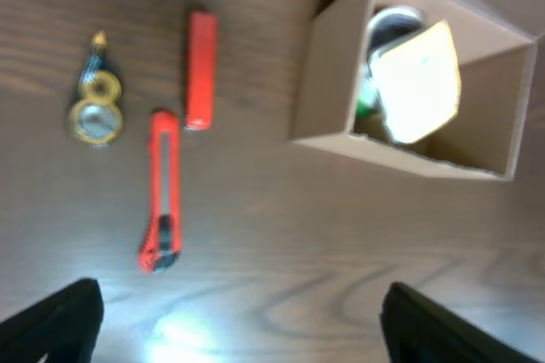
Question: left or right for the red box cutter at (162,243)
Answer: Left

Question: How far forward is the red box cutter at (162,243), measured from the fingertips along where the gripper points?
Answer: Approximately 175 millimeters

